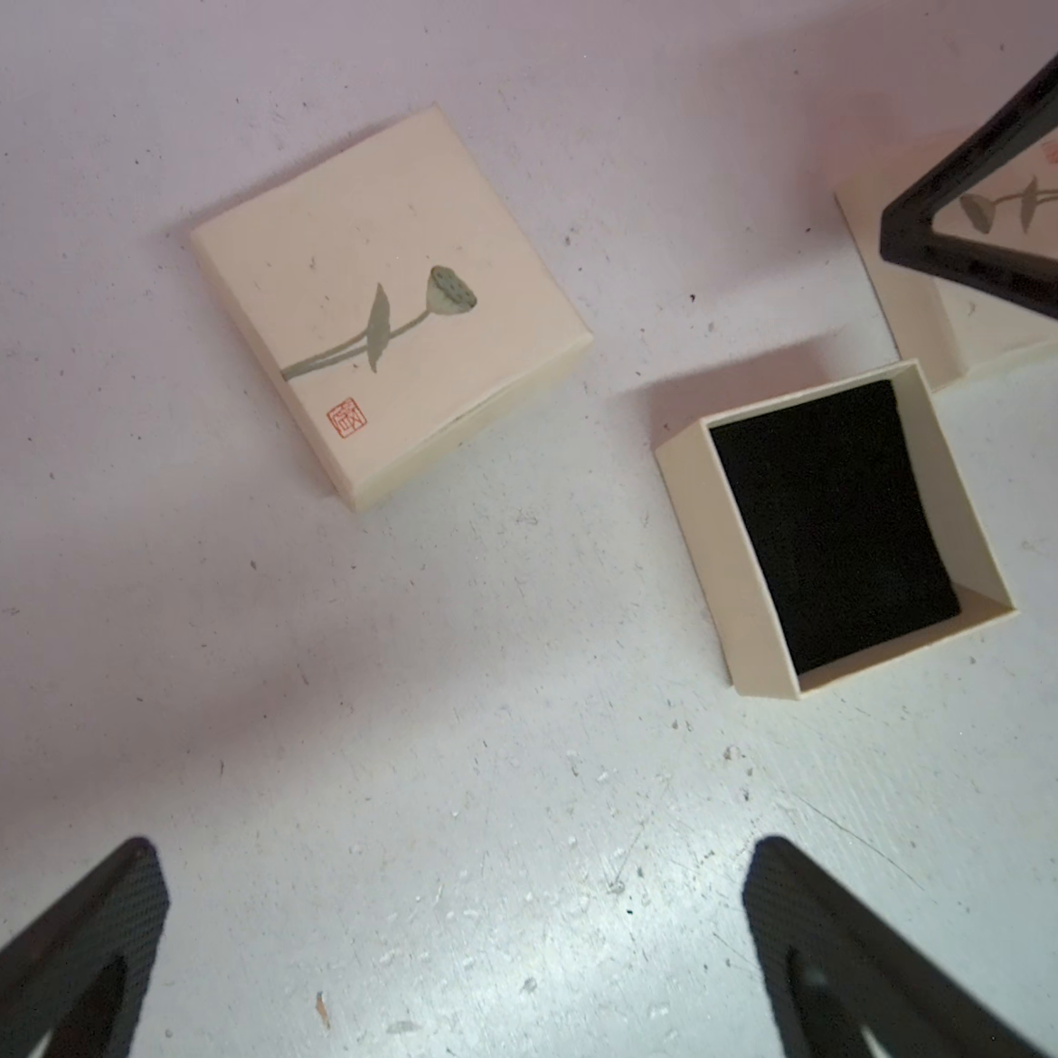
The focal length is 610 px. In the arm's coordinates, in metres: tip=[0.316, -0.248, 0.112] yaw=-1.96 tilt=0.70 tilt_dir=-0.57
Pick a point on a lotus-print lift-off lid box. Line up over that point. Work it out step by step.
Lotus-print lift-off lid box: at (404, 314)
Spot straight below the gripper: (405, 779)
Offset right in the picture ~ -0.004 m
Offset up in the picture ~ 0.126 m
Picture right, in the arm's axes = (cos(yaw), sin(yaw)) = (cos(-1.96), sin(-1.96)) = (-0.379, -0.925)
Picture up, in the arm's axes = (-sin(yaw), cos(yaw)) = (0.925, -0.379)
Move = offset right * picture right + offset up * picture up = -0.004 * (-0.379, -0.925) + 0.126 * (0.925, -0.379) = (0.118, -0.044) m
Goal = tip + move = (0.316, -0.248) + (0.118, -0.044) = (0.434, -0.292) m
Distance to move = sqrt(0.118**2 + (-0.044)**2) = 0.126 m
Lined up to begin with (within 0.02 m)? 0.126 >= 0.02, so no
